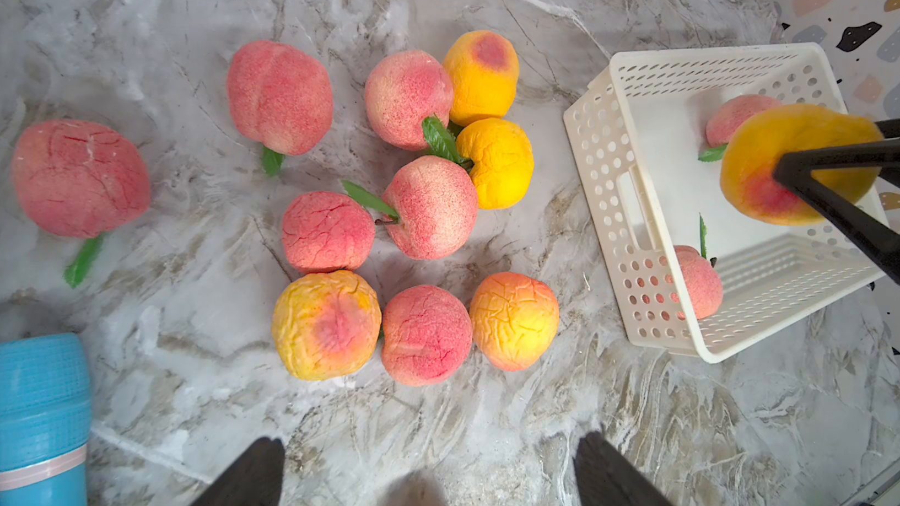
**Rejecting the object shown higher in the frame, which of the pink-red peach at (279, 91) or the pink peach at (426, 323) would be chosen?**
the pink peach

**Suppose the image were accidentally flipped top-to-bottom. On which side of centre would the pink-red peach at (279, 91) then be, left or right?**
left

